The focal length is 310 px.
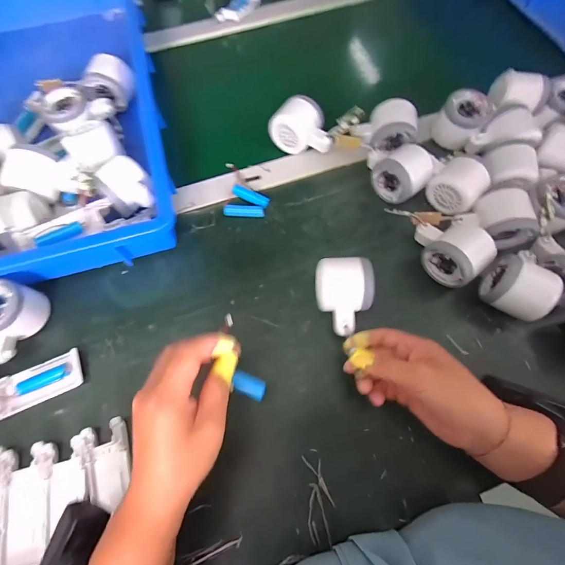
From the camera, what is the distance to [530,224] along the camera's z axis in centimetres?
34.7

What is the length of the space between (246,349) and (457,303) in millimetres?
254

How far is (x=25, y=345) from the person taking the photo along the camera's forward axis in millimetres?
350

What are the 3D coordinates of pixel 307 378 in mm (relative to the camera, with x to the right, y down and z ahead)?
(27, 105, 336)

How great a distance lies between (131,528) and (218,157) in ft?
2.105

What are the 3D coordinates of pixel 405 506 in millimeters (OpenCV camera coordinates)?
(116, 211, 290)

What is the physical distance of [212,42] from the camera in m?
0.561

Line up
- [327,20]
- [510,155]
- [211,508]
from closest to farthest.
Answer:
1. [211,508]
2. [510,155]
3. [327,20]

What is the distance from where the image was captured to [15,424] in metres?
0.333

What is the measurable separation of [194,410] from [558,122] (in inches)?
21.78

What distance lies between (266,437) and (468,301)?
277mm

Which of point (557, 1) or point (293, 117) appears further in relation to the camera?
point (557, 1)

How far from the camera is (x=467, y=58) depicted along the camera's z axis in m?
0.668

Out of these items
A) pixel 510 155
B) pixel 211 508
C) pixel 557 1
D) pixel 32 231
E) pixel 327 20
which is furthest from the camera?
pixel 327 20

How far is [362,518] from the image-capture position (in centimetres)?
28.7

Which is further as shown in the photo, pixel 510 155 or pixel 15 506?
pixel 510 155

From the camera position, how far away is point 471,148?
1.369ft

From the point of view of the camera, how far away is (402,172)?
1.202 ft

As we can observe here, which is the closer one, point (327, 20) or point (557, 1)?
point (557, 1)

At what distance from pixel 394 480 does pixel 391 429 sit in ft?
0.148

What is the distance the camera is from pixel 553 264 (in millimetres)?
337

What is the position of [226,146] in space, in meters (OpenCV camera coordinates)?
(-0.123, -0.296, 0.671)

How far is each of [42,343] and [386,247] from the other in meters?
0.426
